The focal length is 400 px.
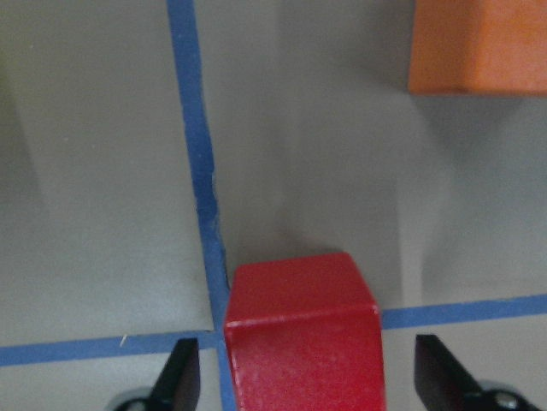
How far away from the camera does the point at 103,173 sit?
0.520 ft

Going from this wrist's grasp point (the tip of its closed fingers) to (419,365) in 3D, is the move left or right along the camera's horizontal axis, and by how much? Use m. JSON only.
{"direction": "right", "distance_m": 0.035}

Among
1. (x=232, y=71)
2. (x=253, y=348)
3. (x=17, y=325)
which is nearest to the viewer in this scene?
(x=253, y=348)

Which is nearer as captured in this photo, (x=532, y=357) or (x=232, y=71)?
(x=232, y=71)

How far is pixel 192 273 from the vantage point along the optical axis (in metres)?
0.17

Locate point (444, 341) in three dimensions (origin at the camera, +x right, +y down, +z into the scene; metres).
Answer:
(0.076, 0.063, 0.180)

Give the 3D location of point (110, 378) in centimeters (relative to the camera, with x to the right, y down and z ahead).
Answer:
(-7.7, 8.1, 18.1)

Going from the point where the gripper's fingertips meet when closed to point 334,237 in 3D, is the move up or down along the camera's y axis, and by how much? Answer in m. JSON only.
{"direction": "up", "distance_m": 0.045}

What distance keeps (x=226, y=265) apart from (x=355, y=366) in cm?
6.9

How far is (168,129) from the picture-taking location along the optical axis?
15.5 centimetres

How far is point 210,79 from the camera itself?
0.493 feet

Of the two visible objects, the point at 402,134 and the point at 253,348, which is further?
the point at 402,134

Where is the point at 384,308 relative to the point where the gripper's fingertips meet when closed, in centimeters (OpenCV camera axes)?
(3.6, -1.3, 1.6)

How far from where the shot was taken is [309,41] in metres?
0.15

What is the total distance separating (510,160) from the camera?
16.0cm

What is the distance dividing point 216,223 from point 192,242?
1.3 centimetres

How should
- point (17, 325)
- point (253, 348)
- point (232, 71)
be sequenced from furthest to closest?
point (17, 325), point (232, 71), point (253, 348)

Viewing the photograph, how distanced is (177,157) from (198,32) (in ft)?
0.15

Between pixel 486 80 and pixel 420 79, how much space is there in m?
0.04

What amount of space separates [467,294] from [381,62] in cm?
10.6

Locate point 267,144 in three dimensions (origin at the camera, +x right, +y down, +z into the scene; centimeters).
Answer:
(-0.4, -2.3, 15.7)

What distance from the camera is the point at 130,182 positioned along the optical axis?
160 mm

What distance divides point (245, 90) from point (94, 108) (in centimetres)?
5.9

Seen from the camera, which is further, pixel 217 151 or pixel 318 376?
pixel 217 151

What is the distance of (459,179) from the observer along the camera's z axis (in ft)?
0.53

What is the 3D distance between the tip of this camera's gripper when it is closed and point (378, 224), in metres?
0.06

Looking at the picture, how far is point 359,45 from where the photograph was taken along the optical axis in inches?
5.83
